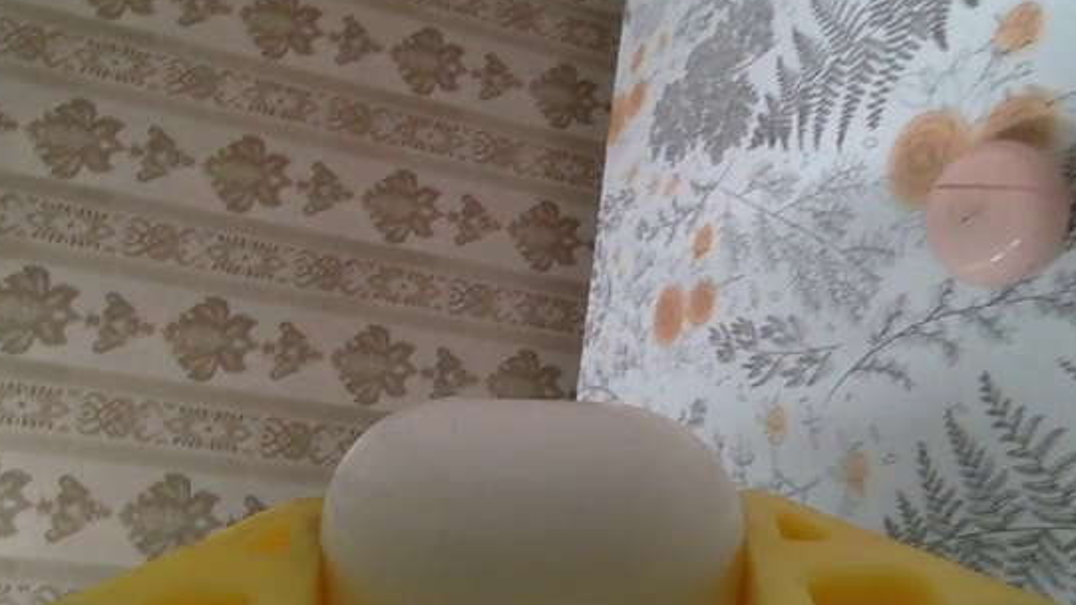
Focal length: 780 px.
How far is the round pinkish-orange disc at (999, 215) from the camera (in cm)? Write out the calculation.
Actual span ≈ 4.8 cm
Edge pixels: (972, 147), (1026, 279)
Span in the image = √((1026 − 972)² + (279 − 147)²) = 143 px
Depth = focal length × actual span ÷ span in the image = 780 × 4.8 ÷ 143 = 26.2 cm
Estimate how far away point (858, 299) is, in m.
0.337
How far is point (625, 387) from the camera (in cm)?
54.4
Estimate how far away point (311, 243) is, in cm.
66.9
